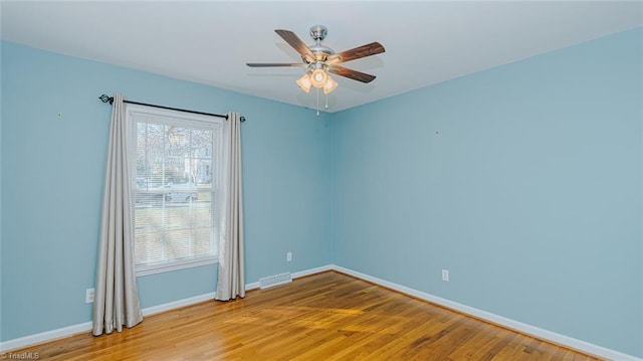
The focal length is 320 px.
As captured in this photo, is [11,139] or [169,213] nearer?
[11,139]

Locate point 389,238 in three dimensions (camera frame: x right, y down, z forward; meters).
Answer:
(0.92, 0.79, 4.27)

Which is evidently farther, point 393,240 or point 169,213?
point 393,240

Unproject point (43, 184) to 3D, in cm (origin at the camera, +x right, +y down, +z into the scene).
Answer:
(-247, 4, 281)

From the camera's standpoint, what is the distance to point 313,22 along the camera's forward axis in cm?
231

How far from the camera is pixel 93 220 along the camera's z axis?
9.97 feet

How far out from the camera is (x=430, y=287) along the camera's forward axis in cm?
376

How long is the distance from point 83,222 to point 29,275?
562mm

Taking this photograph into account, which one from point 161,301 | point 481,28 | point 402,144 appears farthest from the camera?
point 402,144

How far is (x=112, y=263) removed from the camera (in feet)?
9.82

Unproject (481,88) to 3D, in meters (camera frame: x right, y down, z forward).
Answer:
(1.69, -0.96, 3.33)

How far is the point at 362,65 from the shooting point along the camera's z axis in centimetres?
313

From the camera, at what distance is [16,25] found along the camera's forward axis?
2.39 metres

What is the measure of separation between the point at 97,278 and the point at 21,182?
1.04 m

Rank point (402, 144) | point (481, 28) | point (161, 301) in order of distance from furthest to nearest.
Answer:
point (402, 144) > point (161, 301) > point (481, 28)

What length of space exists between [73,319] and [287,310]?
201 centimetres

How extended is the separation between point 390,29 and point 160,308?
11.7ft

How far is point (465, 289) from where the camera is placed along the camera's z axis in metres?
3.44

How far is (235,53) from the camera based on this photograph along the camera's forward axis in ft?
9.50

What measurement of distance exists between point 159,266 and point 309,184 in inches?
90.7

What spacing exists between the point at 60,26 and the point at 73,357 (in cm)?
259

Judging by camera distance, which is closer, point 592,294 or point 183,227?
point 592,294

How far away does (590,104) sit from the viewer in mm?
2629
